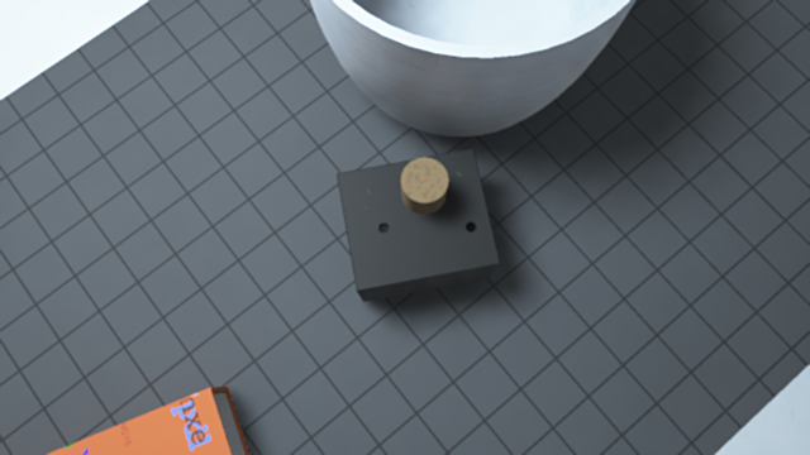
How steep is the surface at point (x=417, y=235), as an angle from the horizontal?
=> 0 deg
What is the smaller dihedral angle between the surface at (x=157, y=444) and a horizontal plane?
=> 0 deg
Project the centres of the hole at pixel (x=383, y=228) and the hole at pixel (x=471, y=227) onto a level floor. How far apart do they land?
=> 0.040 m
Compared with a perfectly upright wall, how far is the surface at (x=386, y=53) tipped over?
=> 1 deg
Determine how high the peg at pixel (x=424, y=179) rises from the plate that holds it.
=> 0.020 m
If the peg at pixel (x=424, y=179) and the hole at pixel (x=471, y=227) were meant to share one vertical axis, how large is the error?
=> 0.027 m
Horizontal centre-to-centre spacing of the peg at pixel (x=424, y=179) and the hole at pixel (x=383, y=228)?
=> 0.025 m
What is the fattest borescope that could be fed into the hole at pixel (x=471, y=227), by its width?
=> 0.005 m
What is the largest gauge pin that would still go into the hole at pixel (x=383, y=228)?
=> 0.005 m
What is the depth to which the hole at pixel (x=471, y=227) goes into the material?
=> 0.007 m
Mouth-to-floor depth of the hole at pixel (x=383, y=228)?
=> 0.004 m
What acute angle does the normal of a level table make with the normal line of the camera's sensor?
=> 14 deg
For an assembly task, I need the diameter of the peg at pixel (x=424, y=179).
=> 0.021 m
